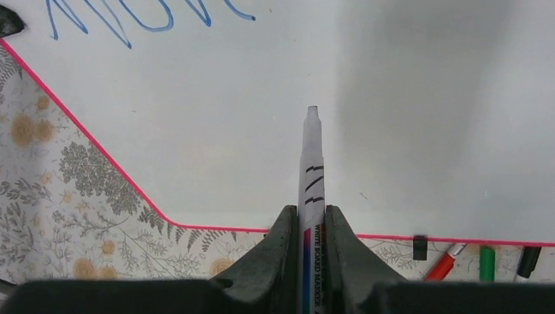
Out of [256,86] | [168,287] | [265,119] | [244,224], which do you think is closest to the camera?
[168,287]

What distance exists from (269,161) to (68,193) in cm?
36.6

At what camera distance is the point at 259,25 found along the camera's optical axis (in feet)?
0.685

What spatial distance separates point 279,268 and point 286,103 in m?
0.174

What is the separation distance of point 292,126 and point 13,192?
0.504m

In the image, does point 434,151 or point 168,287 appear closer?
point 168,287

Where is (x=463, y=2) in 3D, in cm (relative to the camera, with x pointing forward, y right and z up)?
(16.9, 8.8, 7.3)

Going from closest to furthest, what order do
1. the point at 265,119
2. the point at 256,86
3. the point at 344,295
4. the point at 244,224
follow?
the point at 344,295 → the point at 256,86 → the point at 265,119 → the point at 244,224

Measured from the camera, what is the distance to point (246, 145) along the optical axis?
29.2cm

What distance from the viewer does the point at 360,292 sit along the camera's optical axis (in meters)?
0.064

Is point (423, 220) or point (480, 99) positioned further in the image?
point (423, 220)

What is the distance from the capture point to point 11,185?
57.2 cm

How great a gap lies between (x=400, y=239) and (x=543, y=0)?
24.4cm

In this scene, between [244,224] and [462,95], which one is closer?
[462,95]

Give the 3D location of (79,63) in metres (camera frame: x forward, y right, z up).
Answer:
(0.270, -0.135, 0.064)

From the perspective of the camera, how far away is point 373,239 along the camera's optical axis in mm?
380

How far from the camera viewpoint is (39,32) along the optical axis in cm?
25.8

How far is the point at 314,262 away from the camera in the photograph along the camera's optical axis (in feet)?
0.362

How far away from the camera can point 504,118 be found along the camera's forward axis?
0.211 m

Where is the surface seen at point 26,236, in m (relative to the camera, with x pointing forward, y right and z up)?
(0.564, -0.361, -0.116)

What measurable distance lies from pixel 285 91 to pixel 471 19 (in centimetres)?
11.5

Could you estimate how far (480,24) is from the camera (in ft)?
0.571

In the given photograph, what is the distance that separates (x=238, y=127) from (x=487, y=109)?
16.9 centimetres
